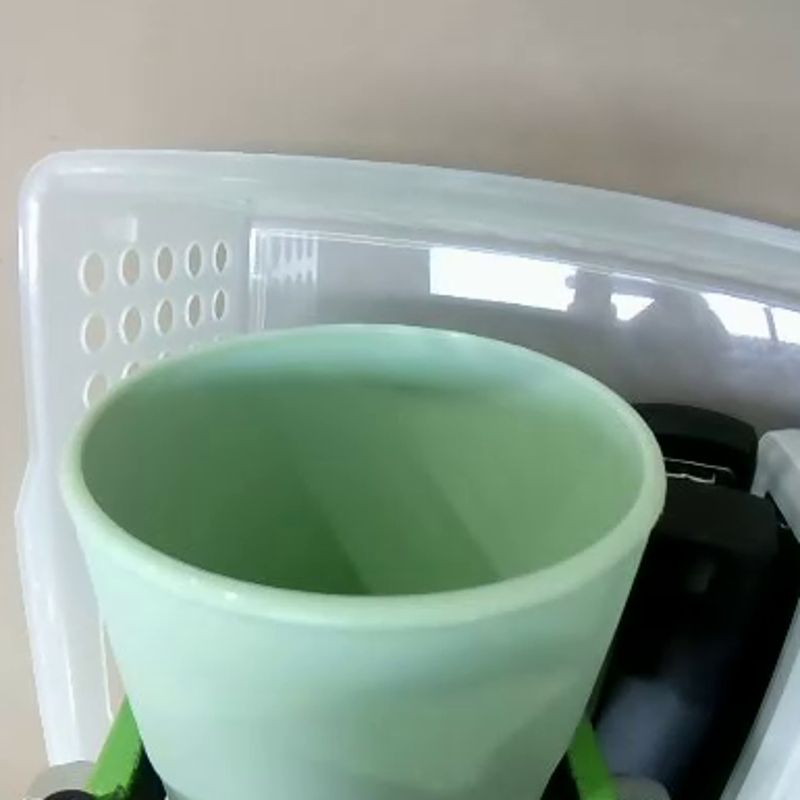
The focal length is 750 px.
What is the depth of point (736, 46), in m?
0.13
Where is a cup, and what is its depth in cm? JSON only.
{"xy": [362, 539], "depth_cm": 13.9}
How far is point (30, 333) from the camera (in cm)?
13.2
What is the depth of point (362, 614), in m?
0.07
